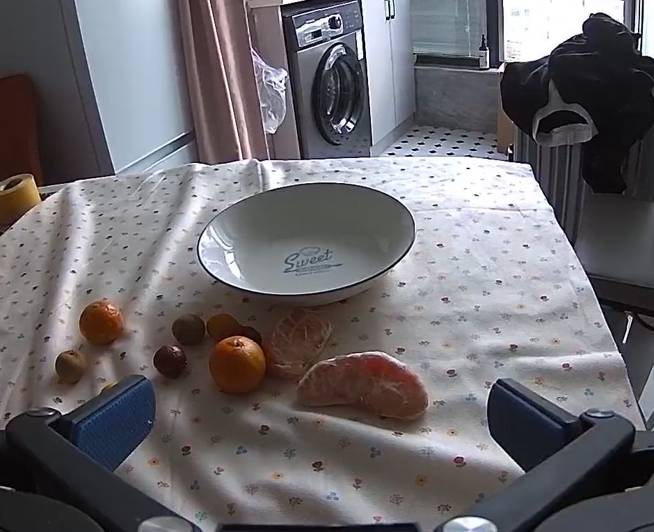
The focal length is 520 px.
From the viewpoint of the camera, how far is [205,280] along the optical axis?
0.48 meters

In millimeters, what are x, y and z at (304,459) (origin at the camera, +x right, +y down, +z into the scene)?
(-14, 119, 303)

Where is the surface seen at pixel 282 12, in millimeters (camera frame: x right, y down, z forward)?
(-147, -858, 1603)

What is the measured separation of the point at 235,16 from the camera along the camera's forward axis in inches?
52.10

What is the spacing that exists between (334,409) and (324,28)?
5.892ft

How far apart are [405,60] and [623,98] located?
5.794 feet

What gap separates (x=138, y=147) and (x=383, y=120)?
153.8 cm

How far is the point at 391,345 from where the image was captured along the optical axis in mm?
385

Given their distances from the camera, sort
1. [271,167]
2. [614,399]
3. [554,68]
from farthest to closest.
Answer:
[554,68], [271,167], [614,399]

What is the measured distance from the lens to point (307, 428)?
31.9cm

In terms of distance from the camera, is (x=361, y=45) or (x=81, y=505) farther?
(x=361, y=45)

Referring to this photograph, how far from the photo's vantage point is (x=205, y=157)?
1409 millimetres

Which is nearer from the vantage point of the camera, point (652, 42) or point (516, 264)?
point (516, 264)

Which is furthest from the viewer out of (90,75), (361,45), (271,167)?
(361,45)

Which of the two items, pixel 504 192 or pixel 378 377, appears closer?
pixel 378 377

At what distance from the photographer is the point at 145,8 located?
3.692ft

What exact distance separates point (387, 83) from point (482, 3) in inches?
29.86

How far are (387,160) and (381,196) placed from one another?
0.624 ft

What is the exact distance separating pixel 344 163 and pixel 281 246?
22.4 centimetres

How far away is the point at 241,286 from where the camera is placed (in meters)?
0.44

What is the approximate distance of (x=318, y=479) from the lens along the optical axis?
0.29 metres

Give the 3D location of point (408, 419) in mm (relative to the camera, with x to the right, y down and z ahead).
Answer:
(53, 99, 321)

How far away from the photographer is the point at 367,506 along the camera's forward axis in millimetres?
272
